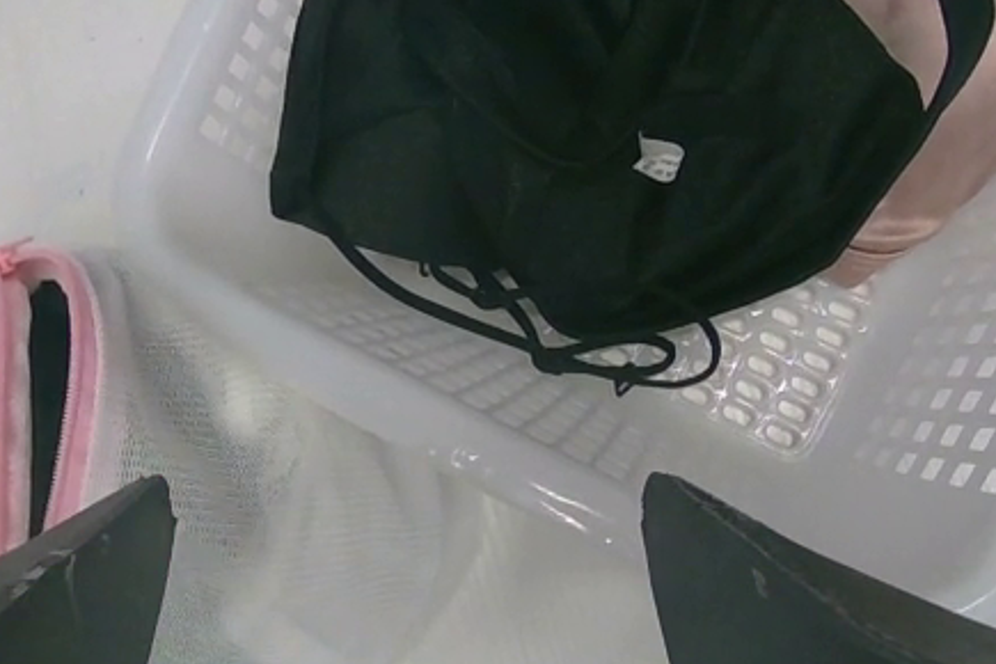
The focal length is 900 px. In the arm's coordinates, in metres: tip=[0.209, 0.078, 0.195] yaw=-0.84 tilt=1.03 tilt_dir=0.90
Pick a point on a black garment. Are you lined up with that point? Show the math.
Black garment: at (504, 28)
Where the gripper would land if lowered vertically: (492, 502)
Offset right in the picture ≈ 0.003 m
Offset up in the picture ≈ 0.134 m
Picture right, in the arm's axes = (cos(yaw), sin(yaw)) = (cos(-0.84), sin(-0.84)) = (0.667, -0.745)
Picture up, in the arm's axes = (-sin(yaw), cos(yaw)) = (0.745, 0.667)
Move = offset right × picture right + offset up × picture up = 0.003 × (0.667, -0.745) + 0.134 × (0.745, 0.667) = (0.102, 0.087) m
New position = tip + move = (0.209, 0.078) + (0.102, 0.087) = (0.311, 0.165) m
Length of the move = √(0.102² + 0.087²) = 0.134 m
Lined up (within 0.02 m)? 0.134 ≥ 0.02, so no
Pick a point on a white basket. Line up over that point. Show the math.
White basket: at (926, 427)
Where the gripper would land if lowered vertically: (492, 502)
Offset right in the picture ≈ 0.116 m
Offset up in the picture ≈ 0.022 m
Picture right, in the arm's axes = (cos(yaw), sin(yaw)) = (cos(-0.84), sin(-0.84)) = (0.667, -0.745)
Picture up, in the arm's axes = (-sin(yaw), cos(yaw)) = (0.745, 0.667)
Move = offset right × picture right + offset up × picture up = 0.116 × (0.667, -0.745) + 0.022 × (0.745, 0.667) = (0.094, -0.072) m
New position = tip + move = (0.209, 0.078) + (0.094, -0.072) = (0.303, 0.006) m
Length of the move = √(0.094² + (-0.072)²) = 0.118 m
Lined up already (within 0.02 m)? 0.118 ≥ 0.02, so no
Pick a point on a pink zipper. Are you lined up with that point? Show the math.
Pink zipper: at (21, 266)
Where the gripper would land if lowered vertically: (492, 502)
Offset right in the picture ≈ -0.123 m
Offset up in the picture ≈ 0.063 m
Picture right, in the arm's axes = (cos(yaw), sin(yaw)) = (cos(-0.84), sin(-0.84)) = (0.667, -0.745)
Picture up, in the arm's axes = (-sin(yaw), cos(yaw)) = (0.745, 0.667)
Move = offset right × picture right + offset up × picture up = -0.123 × (0.667, -0.745) + 0.063 × (0.745, 0.667) = (-0.035, 0.134) m
New position = tip + move = (0.209, 0.078) + (-0.035, 0.134) = (0.174, 0.212) m
Length of the move = √((-0.035)² + 0.134²) = 0.138 m
Lined up (within 0.02 m)? 0.138 ≥ 0.02, so no
